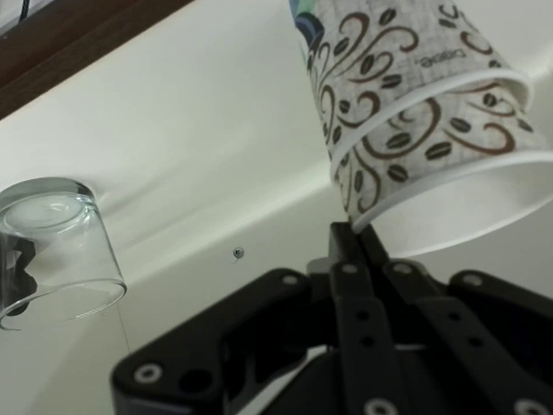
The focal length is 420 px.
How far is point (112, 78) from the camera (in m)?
0.234
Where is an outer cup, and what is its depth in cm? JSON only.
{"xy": [453, 170], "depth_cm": 13.0}
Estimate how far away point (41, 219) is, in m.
0.289
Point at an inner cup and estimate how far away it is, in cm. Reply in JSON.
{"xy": [470, 199], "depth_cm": 18.5}
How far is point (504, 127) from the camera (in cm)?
13.5
